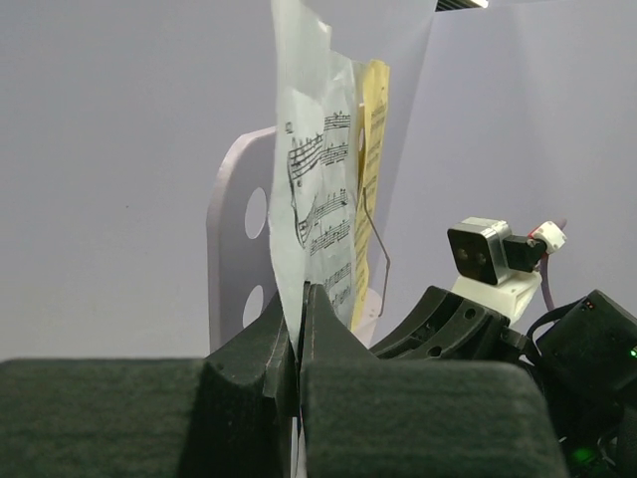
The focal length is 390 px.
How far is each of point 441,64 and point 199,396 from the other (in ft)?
3.104

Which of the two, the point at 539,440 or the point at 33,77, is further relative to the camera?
the point at 33,77

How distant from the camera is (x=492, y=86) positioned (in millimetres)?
760

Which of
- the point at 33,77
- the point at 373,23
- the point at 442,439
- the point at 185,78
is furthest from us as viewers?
the point at 373,23

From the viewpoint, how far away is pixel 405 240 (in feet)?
3.198

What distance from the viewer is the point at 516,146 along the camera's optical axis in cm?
73.3

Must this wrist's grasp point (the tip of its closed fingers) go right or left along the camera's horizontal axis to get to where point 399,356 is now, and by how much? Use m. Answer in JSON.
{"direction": "right", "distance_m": 0.059}

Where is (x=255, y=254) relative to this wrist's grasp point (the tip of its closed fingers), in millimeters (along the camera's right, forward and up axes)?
(-20, 6, 15)

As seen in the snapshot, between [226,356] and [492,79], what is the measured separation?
0.841 metres

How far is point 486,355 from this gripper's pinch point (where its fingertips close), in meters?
0.155

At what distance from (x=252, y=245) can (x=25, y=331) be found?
2.139 feet

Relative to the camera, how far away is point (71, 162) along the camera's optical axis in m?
0.566

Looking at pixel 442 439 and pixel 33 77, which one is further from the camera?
pixel 33 77

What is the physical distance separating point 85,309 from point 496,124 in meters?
0.824

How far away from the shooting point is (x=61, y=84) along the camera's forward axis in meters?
0.525

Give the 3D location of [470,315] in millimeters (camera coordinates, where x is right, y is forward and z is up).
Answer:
(98, 257, -47)

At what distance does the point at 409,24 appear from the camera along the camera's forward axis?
83.0 centimetres

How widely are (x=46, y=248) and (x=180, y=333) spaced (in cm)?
29.4

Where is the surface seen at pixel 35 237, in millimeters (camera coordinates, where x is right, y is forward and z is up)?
(-426, 573, 9)

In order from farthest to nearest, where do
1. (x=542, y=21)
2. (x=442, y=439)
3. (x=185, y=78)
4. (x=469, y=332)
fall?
(x=542, y=21)
(x=185, y=78)
(x=469, y=332)
(x=442, y=439)

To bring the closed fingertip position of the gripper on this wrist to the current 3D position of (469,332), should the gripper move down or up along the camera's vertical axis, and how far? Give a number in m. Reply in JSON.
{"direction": "down", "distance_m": 0.036}

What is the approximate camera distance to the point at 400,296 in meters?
1.004

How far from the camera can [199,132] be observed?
658 mm

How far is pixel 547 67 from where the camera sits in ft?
2.222

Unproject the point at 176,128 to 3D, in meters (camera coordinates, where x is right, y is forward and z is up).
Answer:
(-0.237, 0.633, 0.187)

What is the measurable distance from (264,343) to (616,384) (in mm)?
232

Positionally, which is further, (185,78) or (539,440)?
(185,78)
